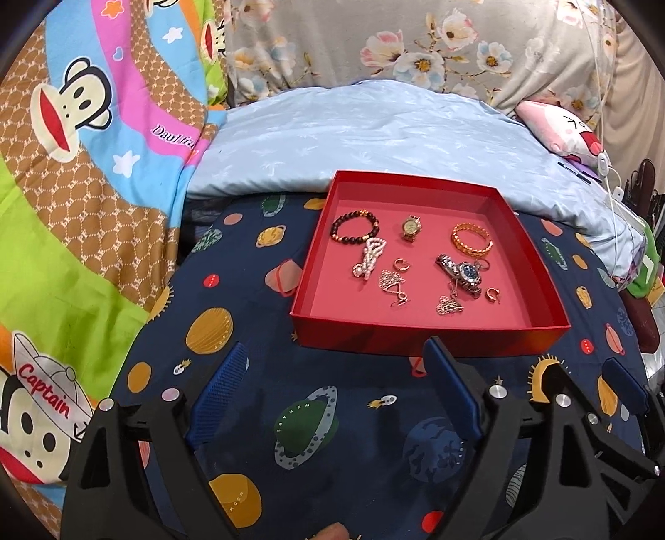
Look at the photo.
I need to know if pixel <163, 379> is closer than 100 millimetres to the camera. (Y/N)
N

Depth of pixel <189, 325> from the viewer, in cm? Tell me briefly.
The estimated depth of pixel <189, 325> from the camera is 22.5 centimetres.

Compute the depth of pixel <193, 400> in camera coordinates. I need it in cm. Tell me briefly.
Measured from the camera, pixel <193, 400> is 6.4 centimetres away.

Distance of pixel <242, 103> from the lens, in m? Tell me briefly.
Along the camera's viewing axis, pixel <242, 103> is 0.908 metres out.

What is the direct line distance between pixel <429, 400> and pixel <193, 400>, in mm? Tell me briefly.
Measured point to point, pixel <429, 400> and pixel <193, 400> are 170 millimetres apart.

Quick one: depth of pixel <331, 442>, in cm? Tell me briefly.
Seen from the camera, pixel <331, 442> lies at a depth of 15.4 centimetres.

